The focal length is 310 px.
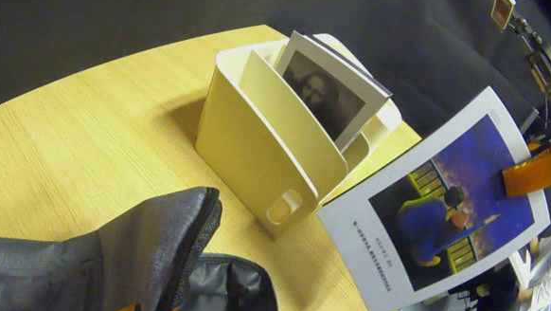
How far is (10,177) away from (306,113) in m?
0.44

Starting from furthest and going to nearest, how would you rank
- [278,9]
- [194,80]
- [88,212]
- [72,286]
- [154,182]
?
1. [278,9]
2. [194,80]
3. [154,182]
4. [88,212]
5. [72,286]

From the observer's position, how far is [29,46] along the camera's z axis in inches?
13.09

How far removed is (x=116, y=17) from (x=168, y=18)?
0.14 m

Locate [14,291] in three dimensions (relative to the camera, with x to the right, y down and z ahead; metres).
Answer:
(-0.261, 0.165, 0.197)

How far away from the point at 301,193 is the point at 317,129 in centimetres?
10.5

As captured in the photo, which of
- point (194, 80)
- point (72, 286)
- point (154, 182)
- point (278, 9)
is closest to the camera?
point (72, 286)

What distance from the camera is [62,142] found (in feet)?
1.25

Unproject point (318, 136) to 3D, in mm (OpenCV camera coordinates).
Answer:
(61, -30, 418)

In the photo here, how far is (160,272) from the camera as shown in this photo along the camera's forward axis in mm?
113

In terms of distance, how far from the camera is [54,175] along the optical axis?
1.124 ft

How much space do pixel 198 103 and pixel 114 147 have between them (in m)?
0.20

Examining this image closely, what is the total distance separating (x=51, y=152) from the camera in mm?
362

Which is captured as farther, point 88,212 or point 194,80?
point 194,80

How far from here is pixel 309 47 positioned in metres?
0.42

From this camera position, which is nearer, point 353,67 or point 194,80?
point 353,67

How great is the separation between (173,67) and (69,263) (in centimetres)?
49.3

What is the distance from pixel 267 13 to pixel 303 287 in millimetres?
818

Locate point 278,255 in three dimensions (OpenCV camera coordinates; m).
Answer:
(0.013, 0.164, 0.431)

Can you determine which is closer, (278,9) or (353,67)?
(353,67)

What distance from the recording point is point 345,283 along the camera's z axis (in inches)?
18.12

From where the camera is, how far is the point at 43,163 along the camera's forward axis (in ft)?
1.13

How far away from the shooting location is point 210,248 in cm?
38.3
